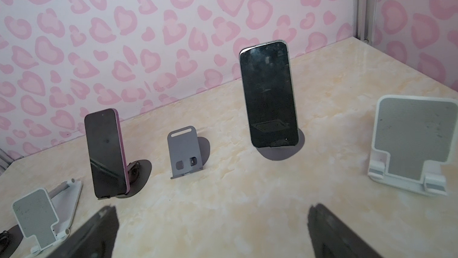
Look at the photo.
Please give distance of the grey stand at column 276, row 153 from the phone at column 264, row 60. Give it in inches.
5.8 in
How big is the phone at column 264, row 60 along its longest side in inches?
5.7 in
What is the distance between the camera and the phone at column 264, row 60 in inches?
11.7 in
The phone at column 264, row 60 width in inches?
2.7 in
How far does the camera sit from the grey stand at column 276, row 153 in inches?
13.4 in
